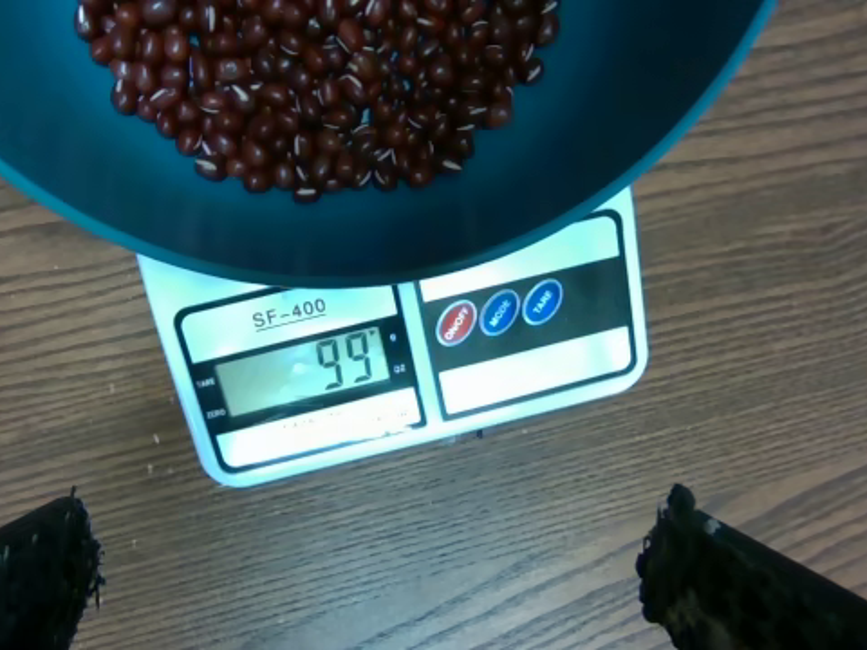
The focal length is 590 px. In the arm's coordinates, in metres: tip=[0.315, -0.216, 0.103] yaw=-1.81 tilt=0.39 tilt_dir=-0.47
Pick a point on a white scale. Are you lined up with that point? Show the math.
White scale: at (331, 376)
Where the gripper would land: (353, 409)
Offset right in the image ≈ -0.007 m
Offset up in the image ≈ 0.011 m
Image right, in the arm's axes = (cos(yaw), sin(yaw)) = (cos(-1.81), sin(-1.81)) = (-0.237, -0.972)
Image up, in the arm's axes = (-sin(yaw), cos(yaw)) = (0.972, -0.237)
Move = offset right · image right + offset up · image up = -0.007 · (-0.237, -0.972) + 0.011 · (0.972, -0.237) = (0.012, 0.004) m
Target = tip + move = (0.315, -0.216) + (0.012, 0.004) = (0.327, -0.212) m
Distance to move = √(0.012² + 0.004²) = 0.013 m
Lined up (within 0.02 m)? 0.013 < 0.02, so yes
